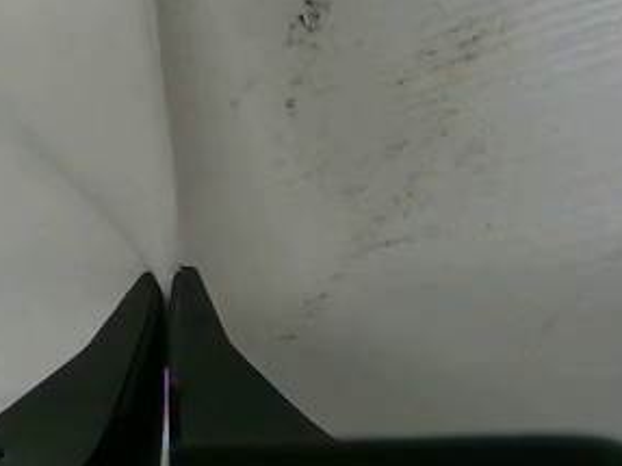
The spot at [128, 118]: less than 10cm from camera?
Options: No | Yes
No
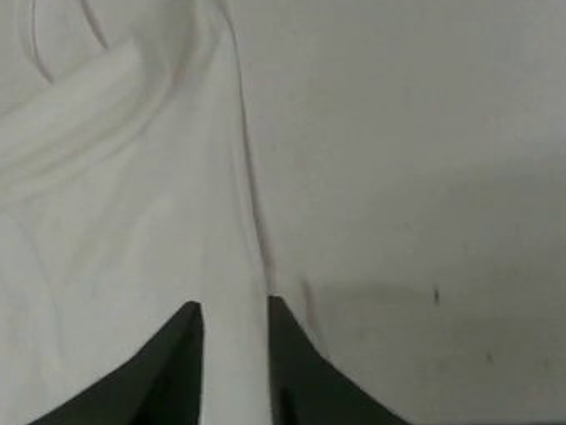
The spot at [446, 121]: less than 41cm from camera?
Options: No | Yes
Yes
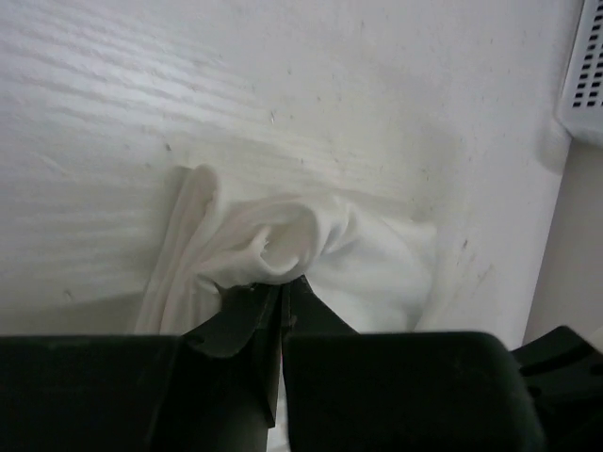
The spot at [494, 110]: less than 20cm from camera?
Options: Yes | No
No
